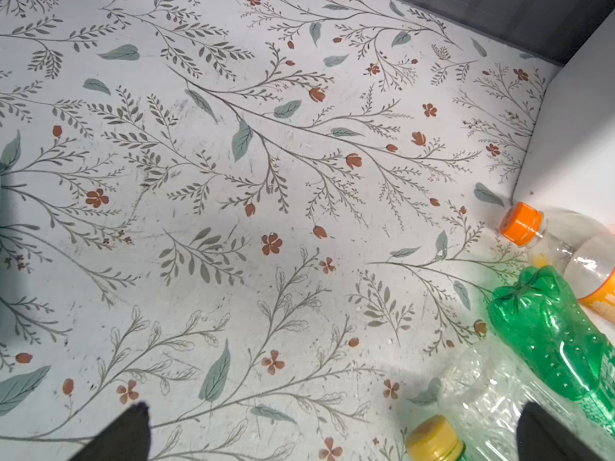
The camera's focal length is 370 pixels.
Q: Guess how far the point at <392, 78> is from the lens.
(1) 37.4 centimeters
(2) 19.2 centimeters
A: 1
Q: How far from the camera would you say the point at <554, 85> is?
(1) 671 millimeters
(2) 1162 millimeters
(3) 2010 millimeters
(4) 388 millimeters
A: 4
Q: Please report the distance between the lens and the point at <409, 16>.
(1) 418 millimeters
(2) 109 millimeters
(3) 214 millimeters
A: 1
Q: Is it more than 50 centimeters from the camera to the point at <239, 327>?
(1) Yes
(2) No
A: 2
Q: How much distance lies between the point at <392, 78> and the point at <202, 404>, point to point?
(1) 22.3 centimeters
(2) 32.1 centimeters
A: 2
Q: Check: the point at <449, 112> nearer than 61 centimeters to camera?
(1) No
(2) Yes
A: 2
